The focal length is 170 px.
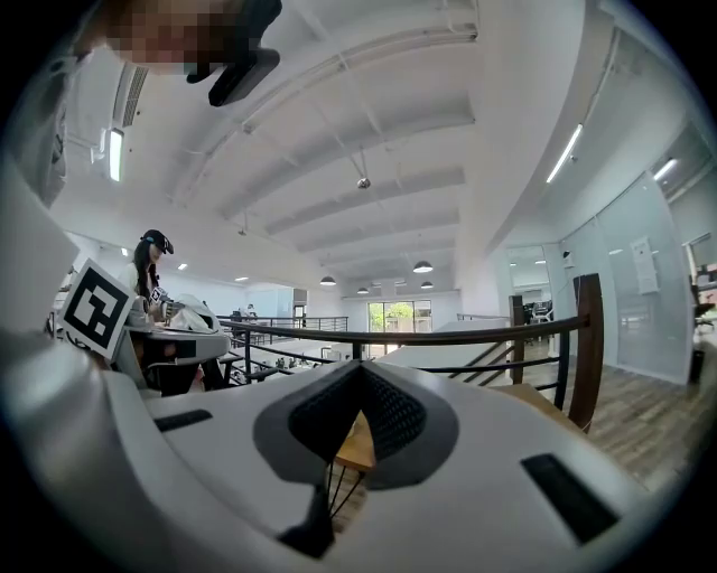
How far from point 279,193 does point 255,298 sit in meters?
4.178

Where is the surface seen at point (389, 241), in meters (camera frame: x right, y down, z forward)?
(1.048, -1.431, 5.925)

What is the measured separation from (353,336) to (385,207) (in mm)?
4117

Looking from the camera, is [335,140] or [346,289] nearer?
[335,140]

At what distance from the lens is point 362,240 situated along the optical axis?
18.891 feet

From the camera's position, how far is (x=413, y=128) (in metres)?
2.050

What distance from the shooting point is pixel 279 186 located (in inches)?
130.26

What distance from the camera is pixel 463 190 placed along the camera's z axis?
350.5 centimetres

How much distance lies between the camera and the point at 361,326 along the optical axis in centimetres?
697.3

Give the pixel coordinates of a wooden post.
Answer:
[582,347]

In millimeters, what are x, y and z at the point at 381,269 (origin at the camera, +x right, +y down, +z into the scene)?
(925, -515, 7250)

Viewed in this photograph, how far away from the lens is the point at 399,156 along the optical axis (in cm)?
284.6

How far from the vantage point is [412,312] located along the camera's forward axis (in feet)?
21.026

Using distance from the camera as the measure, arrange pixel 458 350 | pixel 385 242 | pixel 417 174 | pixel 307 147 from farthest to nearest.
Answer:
pixel 385 242, pixel 417 174, pixel 307 147, pixel 458 350

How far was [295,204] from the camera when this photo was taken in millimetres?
4322

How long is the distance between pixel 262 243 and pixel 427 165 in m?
5.668

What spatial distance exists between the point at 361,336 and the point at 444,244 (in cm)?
585.0

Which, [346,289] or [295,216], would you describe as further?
[346,289]
